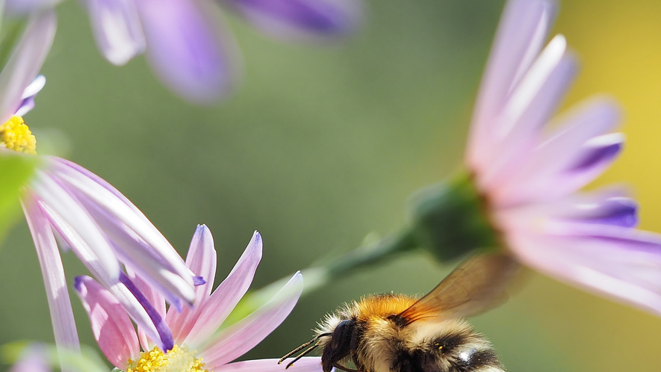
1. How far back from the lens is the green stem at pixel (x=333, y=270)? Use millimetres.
109 mm
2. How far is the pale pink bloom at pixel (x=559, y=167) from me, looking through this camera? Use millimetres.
109 mm
